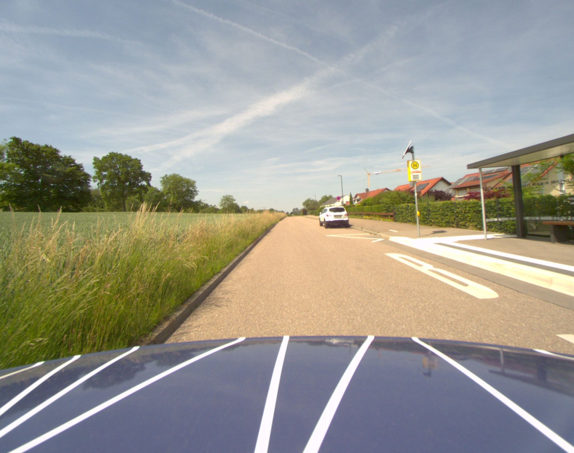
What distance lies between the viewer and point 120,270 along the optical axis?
335cm

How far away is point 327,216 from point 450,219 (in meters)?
7.85

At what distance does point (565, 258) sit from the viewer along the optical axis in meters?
5.83

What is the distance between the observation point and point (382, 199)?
2192 centimetres

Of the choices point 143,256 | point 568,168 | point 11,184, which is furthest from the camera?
point 11,184

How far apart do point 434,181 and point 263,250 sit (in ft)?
142

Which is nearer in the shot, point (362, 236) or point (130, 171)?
point (362, 236)

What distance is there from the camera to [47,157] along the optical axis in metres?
43.4

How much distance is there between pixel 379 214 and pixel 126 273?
74.1 feet

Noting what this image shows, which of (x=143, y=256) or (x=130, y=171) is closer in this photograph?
(x=143, y=256)

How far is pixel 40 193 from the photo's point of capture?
41686 mm

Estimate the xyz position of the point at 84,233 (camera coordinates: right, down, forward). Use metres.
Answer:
(-5.98, 0.21, 7.42)

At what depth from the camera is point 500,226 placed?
972 cm

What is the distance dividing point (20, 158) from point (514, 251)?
60.4 meters

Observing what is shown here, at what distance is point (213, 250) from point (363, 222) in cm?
1837

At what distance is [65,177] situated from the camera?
44.3m

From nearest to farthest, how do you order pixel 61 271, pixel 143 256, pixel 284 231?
pixel 61 271, pixel 143 256, pixel 284 231

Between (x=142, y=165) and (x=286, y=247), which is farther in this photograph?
(x=142, y=165)

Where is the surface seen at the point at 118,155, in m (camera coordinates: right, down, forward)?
(-51.73, -21.89, 76.01)

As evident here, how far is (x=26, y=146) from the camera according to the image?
40799 mm

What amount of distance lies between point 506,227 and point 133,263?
1200 cm

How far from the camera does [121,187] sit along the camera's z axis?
248 ft

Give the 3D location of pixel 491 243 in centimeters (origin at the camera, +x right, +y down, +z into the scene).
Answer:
(679, 54, 836)
